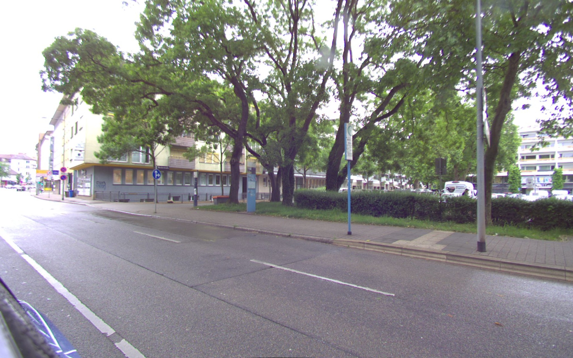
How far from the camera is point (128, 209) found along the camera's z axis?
70.8 feet

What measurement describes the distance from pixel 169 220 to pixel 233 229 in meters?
5.03

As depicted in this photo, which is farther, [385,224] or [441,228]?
[385,224]

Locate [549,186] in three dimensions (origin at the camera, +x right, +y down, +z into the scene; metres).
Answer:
(69.31, 2.24, 77.19)

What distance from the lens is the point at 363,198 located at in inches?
580

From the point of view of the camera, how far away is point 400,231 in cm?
965

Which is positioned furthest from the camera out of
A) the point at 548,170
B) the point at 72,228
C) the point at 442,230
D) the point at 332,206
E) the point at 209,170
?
the point at 548,170

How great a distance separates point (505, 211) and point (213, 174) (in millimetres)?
37970

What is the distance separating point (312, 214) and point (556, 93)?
439 inches

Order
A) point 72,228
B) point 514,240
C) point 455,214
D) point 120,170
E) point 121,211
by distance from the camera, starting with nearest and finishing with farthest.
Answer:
point 514,240
point 72,228
point 455,214
point 121,211
point 120,170

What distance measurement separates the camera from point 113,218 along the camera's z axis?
1527cm

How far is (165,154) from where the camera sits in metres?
37.3

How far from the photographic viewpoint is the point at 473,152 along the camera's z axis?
170 feet

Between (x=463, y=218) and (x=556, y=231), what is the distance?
110 inches

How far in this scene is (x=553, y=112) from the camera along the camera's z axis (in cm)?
1253

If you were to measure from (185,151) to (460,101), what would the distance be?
35.3 m

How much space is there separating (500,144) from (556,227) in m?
43.7

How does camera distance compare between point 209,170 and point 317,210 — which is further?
point 209,170

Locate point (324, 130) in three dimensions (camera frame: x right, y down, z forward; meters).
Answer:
(3.31, -3.57, 23.21)

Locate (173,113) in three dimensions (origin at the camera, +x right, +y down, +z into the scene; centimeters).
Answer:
(-742, -427, 2035)

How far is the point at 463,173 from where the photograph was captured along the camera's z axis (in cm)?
5807

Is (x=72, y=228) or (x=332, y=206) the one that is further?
(x=332, y=206)

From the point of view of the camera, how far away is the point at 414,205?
13.4 m
